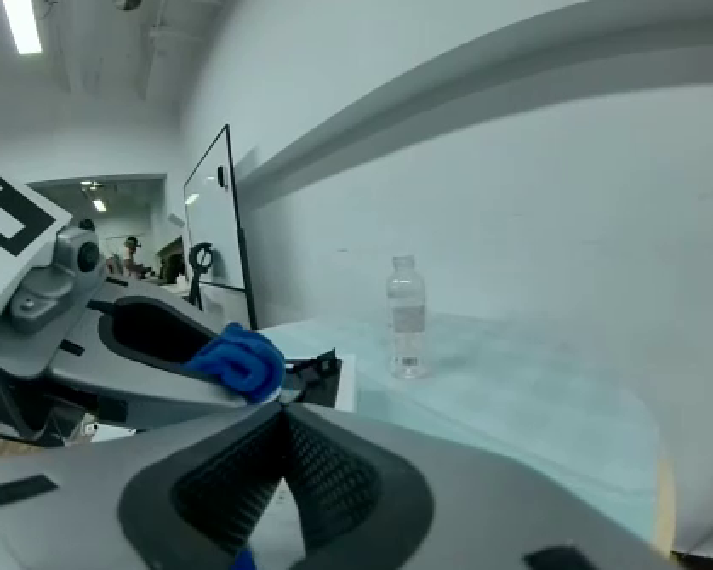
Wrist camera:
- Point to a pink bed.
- No pink bed visible.
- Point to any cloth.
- <240, 361>
